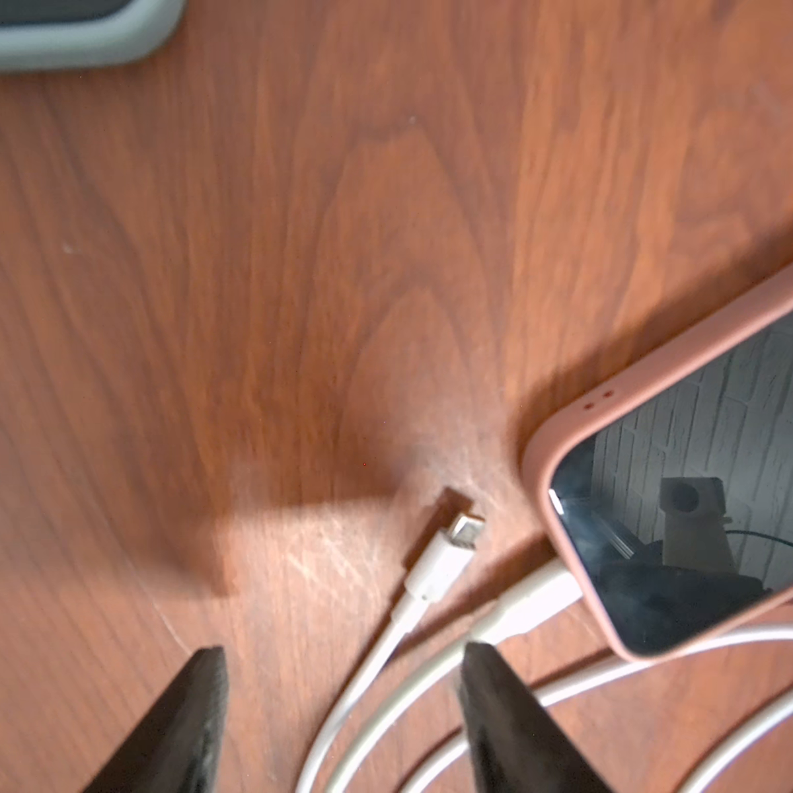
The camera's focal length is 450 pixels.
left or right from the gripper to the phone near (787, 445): right
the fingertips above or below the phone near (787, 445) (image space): below
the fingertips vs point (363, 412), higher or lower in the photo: lower
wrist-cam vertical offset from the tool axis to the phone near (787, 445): up by 0.03m
